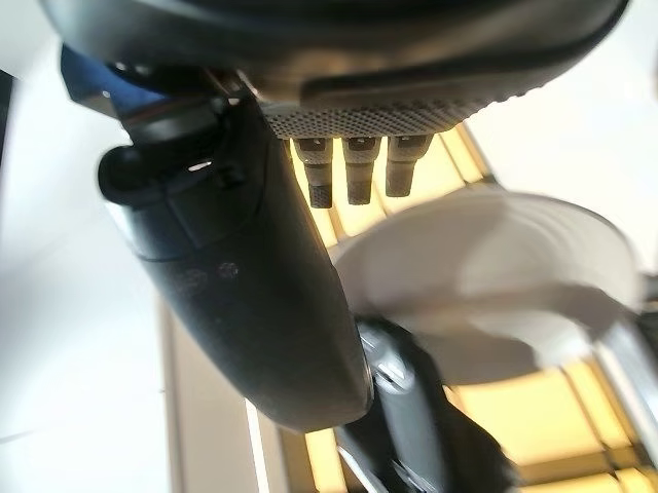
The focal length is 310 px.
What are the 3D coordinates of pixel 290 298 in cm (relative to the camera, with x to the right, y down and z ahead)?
(-0.8, 0.8, 6.3)

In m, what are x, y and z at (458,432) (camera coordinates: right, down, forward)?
(0.077, 0.105, 0.186)

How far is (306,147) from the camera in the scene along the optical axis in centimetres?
12.1

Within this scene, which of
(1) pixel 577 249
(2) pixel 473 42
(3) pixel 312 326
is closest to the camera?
(2) pixel 473 42

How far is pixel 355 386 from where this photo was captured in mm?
89

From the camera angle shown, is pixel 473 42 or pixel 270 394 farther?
pixel 270 394

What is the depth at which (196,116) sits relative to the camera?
2.00 inches

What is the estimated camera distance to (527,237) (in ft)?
0.609

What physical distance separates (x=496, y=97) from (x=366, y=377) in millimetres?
80

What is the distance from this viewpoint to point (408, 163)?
0.144 meters

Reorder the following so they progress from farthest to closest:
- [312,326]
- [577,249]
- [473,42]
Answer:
[577,249], [312,326], [473,42]

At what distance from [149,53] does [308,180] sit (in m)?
0.109

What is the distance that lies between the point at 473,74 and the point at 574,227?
0.171m

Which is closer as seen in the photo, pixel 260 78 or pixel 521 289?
pixel 260 78

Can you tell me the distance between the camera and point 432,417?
18.1cm

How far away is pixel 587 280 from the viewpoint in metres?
0.197

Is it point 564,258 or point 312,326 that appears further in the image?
point 564,258

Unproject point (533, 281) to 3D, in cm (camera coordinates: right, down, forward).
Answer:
(13.3, 1.6, 20.2)

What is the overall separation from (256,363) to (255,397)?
0.048 ft

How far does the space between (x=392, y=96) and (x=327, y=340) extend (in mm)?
54

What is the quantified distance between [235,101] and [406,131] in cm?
5.1

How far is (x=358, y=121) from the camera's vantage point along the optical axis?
7.9cm

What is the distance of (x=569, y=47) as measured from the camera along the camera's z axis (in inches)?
1.95
